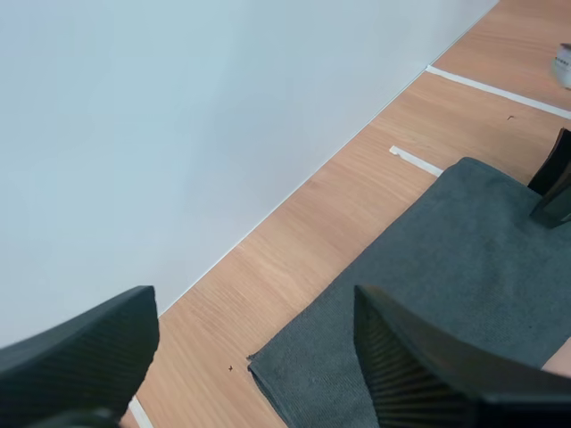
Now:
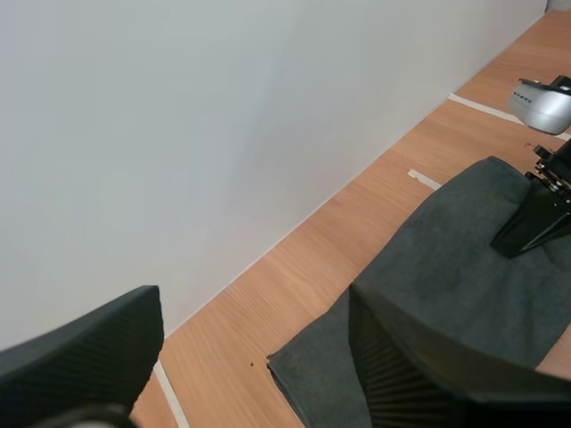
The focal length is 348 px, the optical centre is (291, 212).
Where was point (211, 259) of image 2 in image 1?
[178, 252]
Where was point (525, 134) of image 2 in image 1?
[507, 106]
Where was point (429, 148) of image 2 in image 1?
[410, 123]
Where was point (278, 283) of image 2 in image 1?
[255, 276]
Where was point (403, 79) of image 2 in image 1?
[384, 47]
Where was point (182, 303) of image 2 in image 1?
hidden
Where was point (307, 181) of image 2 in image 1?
[283, 161]
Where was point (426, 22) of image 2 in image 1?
out of view
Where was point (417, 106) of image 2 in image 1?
[396, 78]
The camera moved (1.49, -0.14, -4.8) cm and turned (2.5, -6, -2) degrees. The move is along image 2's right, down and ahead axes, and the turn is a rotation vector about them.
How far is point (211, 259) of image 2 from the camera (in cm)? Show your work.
Match in image 1: (178, 252)
Lens distortion: small
With the camera's turn undone = (178, 252) rotated by (-2.5, 6, 2) degrees = (215, 263)
Shift in x = 215 - 211 = 4 px, too small to triangulate
Depth by eye ~ 44.9 cm
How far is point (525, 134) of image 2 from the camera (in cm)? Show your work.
Match in image 1: (507, 106)
Lens distortion: small
With the camera's turn undone = (507, 106) rotated by (-2.5, 6, 2) degrees = (562, 124)
Shift in x = 562 - 525 = 37 px
Pixels from centre = 562 - 291 = 271 px
Depth = (focal length * move right - pixels from centre * move ahead) / shift = (348 * 1.49 - 271 * (-4.8)) / 37 = (518.52 - (-1300.8)) / 37 = 1819.32 / 37 = 49.2 cm
